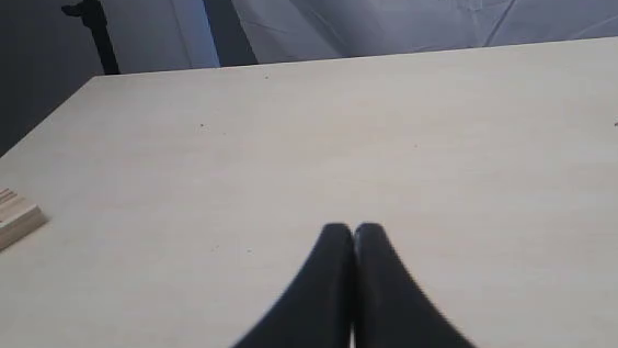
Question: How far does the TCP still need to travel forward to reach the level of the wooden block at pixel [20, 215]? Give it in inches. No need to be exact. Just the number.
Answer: 10

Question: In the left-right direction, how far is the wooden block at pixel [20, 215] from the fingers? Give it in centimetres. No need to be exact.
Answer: 26 left

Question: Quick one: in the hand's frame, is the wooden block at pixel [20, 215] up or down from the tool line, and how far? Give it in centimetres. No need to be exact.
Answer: 15 down

